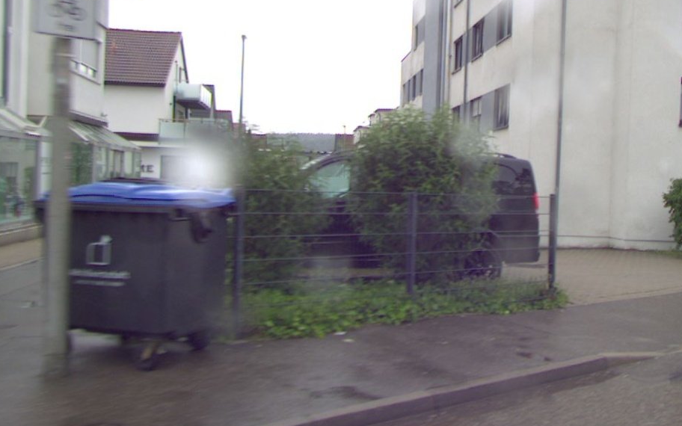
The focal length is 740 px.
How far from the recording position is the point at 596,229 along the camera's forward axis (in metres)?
21.4

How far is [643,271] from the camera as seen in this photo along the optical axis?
13.4 m

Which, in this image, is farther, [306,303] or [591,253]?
[591,253]

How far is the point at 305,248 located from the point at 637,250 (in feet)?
42.3

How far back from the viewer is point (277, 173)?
7961 mm

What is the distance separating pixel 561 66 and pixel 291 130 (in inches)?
589

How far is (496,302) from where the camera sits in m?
8.33

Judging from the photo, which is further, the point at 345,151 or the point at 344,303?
the point at 345,151

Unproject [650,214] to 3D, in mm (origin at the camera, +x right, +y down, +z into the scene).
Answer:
(8776, 38, 20483)

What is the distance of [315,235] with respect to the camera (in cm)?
885

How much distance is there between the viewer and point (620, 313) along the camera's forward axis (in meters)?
8.49

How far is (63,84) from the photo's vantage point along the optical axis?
23.2 meters

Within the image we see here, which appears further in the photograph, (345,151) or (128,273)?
(345,151)

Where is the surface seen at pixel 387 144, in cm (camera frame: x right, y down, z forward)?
(55, -76, 853)

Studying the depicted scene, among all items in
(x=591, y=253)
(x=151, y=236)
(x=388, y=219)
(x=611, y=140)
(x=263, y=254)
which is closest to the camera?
(x=151, y=236)

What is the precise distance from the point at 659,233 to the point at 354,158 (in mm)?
14645

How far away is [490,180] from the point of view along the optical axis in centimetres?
879

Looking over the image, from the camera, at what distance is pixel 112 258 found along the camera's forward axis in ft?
18.2

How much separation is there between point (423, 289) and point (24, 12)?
657 inches

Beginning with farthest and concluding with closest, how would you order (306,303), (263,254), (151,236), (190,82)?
(190,82) > (263,254) > (306,303) > (151,236)

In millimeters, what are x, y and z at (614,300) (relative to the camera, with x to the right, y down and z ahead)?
(3540, 1092, 9406)

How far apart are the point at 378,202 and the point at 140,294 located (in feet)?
12.3

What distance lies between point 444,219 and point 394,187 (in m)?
0.70
